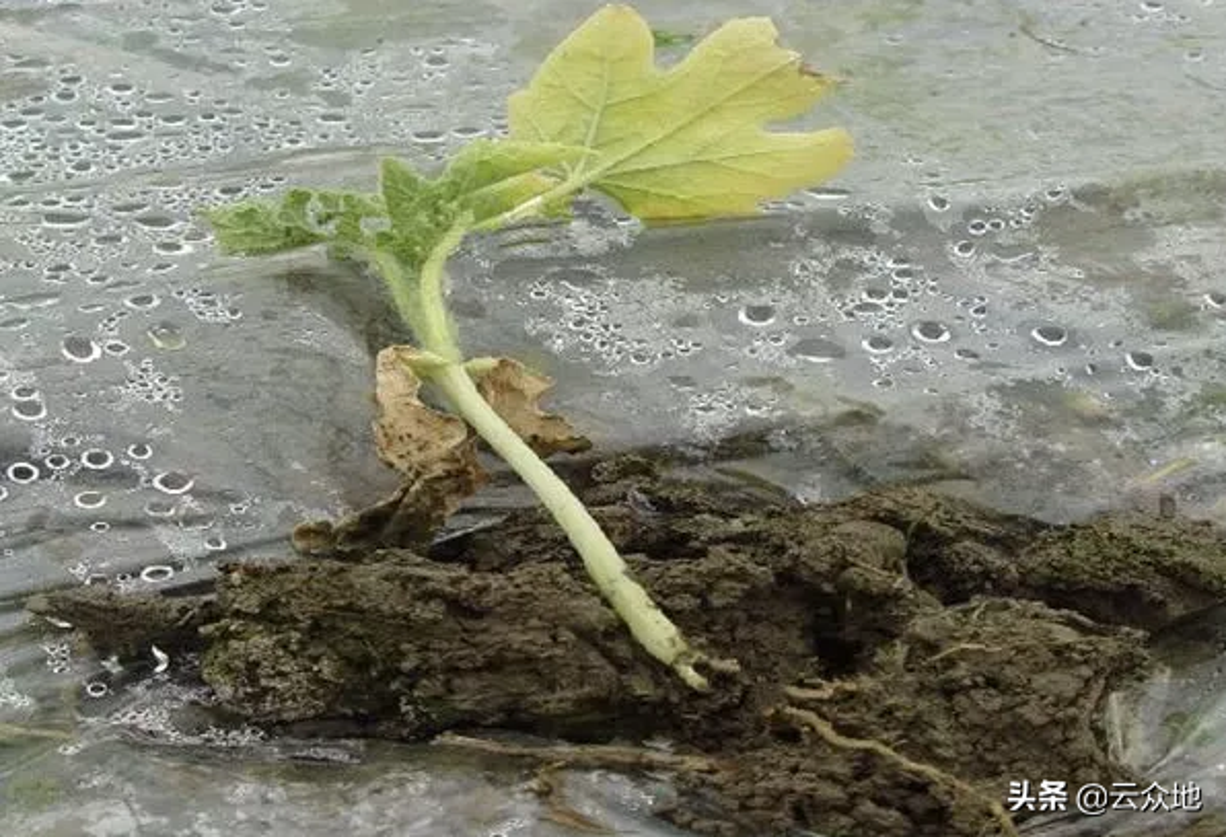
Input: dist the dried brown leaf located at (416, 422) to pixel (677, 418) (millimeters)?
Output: From the dried brown leaf located at (416, 422) to pixel (677, 418) it is 58 mm.
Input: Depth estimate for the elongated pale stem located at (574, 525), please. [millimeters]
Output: The distance from the camera to the elongated pale stem located at (574, 525) is 414 mm.
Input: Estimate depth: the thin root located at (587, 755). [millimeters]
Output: The depth of the thin root located at (587, 755) is 397 mm.
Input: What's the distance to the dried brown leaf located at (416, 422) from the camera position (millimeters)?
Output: The camera sees the dried brown leaf located at (416, 422) at a depth of 433 mm.
